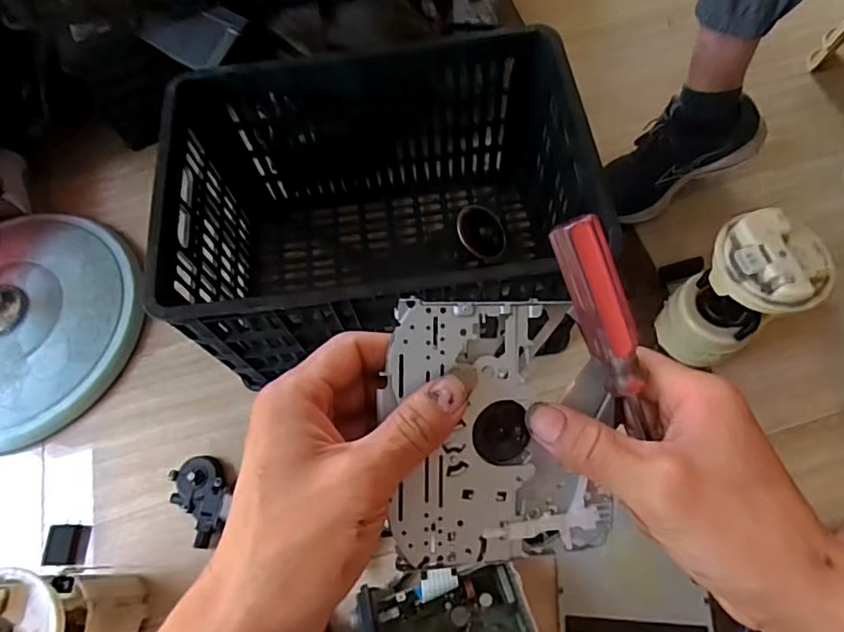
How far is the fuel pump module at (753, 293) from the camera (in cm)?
67.8
